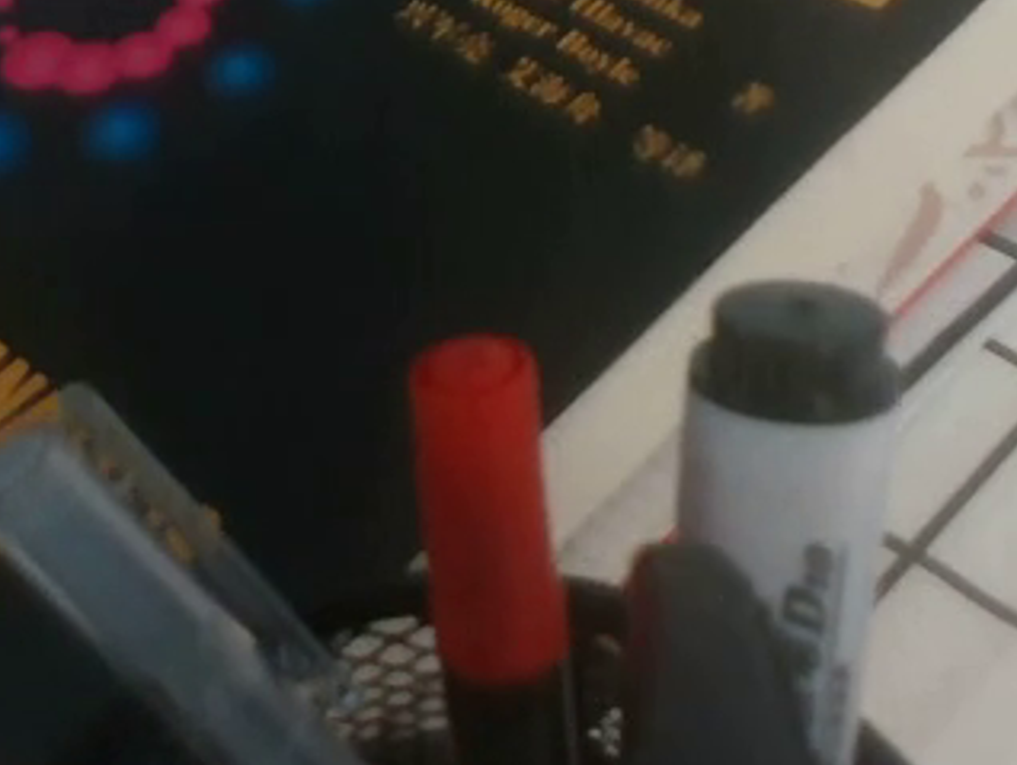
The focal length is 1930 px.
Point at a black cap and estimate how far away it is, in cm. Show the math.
Location: (797, 356)
Opposite edges: (698, 353), (887, 353)
Apparent size = 887 − 698 = 189 px
Physical size ≈ 1.3 cm
Depth = focal length × physical size / apparent size = 1930 × 1.3 / 189 = 13.3 cm
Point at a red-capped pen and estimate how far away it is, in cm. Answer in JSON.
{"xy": [484, 513], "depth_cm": 13.7}
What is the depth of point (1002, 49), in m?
0.286
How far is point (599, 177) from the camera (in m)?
0.258
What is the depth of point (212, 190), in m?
0.264
